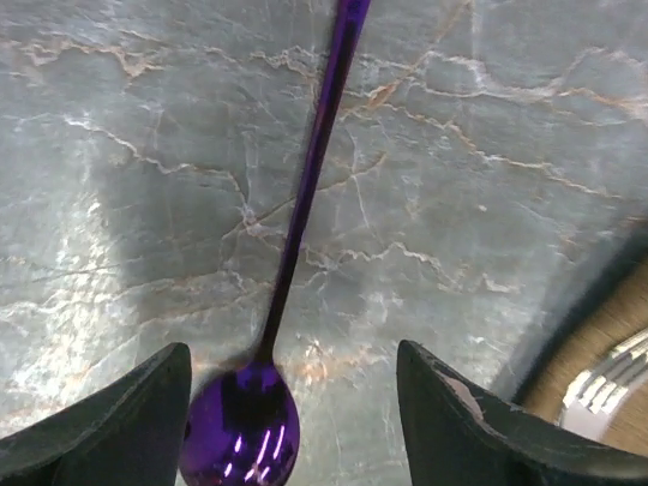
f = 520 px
1. Project the fingertip-to-silver fork near [641, 354] vector onto the approach axis: how long is it, in cm? Number only.
1.0
2. How far apart sideways are the gripper tips and the purple spoon near [243, 431], and in what direction, in cm?
left: 1.6
3. What's the left-right separation from the fingertips to the silver fork near [641, 354], in cm?
right: 11.5
